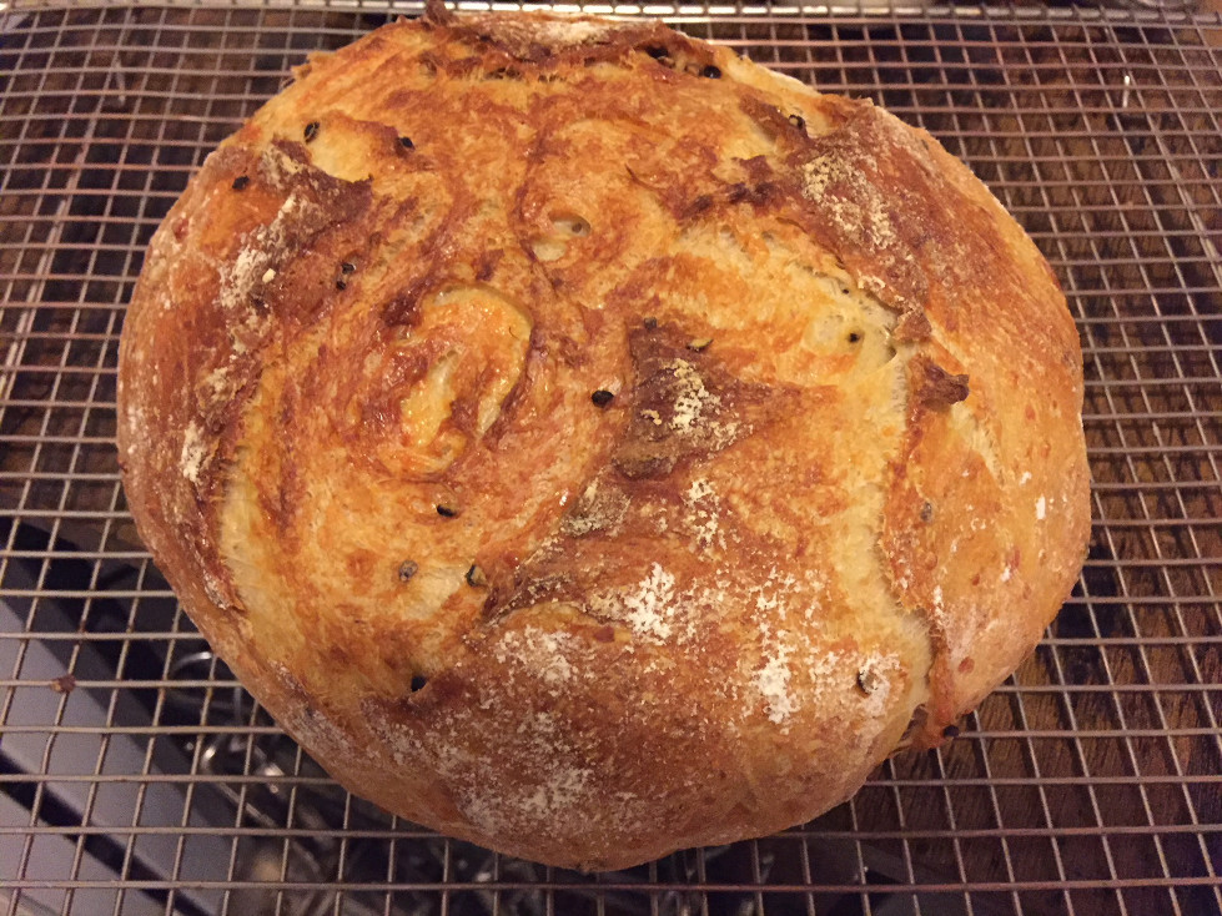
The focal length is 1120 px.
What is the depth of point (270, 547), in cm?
25.5
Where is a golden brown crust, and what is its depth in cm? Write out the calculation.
Position in the image: (598, 432)
Edges: (126, 327), (1085, 537)
Span in pixels = sqrt((1085 - 126)**2 + (537 - 327)**2) = 982 px
Physical span ~ 22.5 cm
Depth = focal length * physical span / span in pixels = 1120 * 22.5 / 982 = 25.7 cm
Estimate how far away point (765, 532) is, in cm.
24.1
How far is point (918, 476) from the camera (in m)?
0.248
